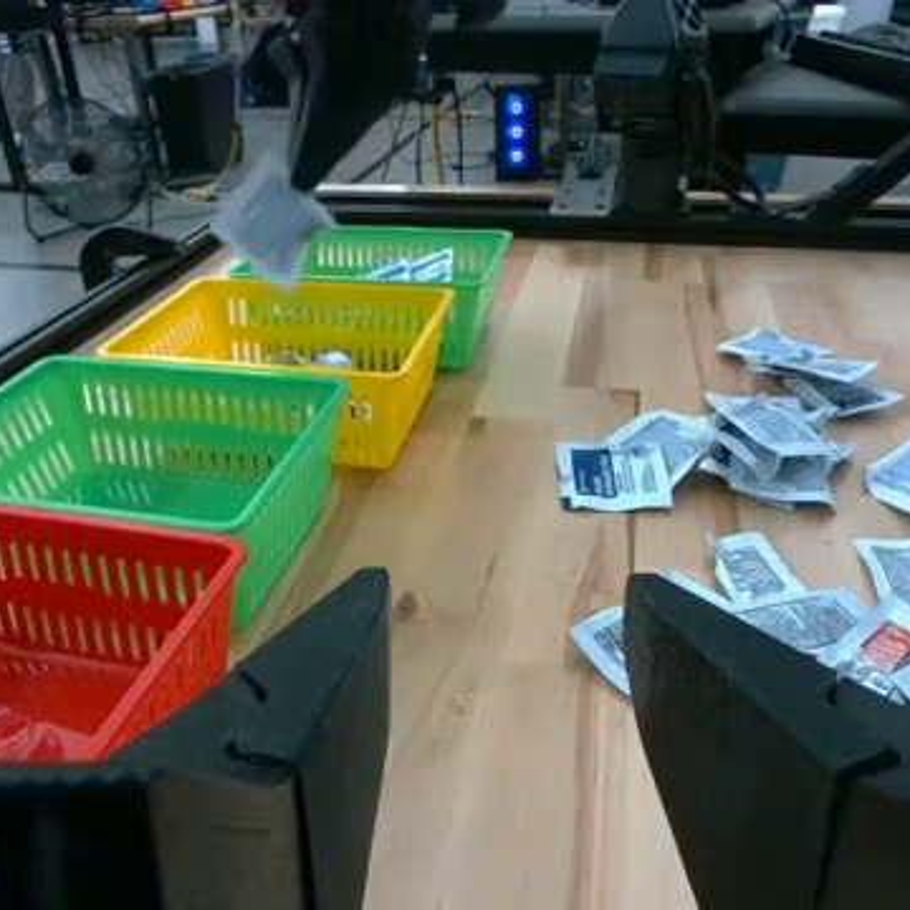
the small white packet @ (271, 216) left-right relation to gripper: Left
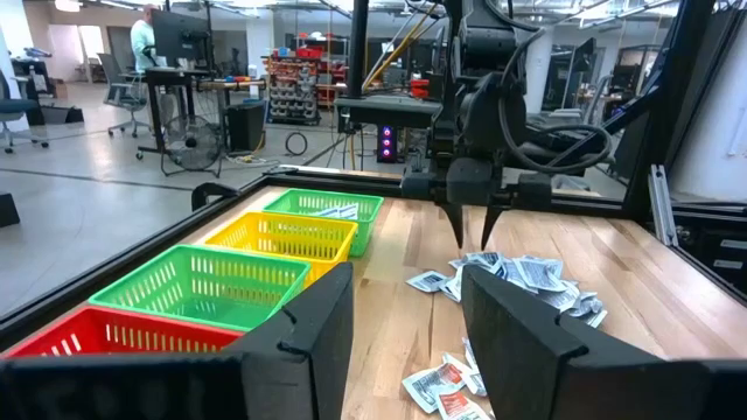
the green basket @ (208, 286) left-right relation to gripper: Left
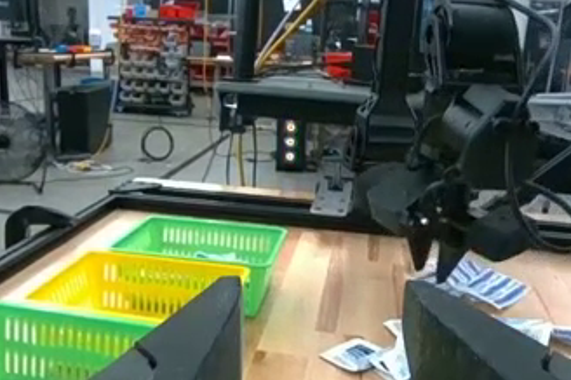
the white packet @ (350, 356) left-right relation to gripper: Right
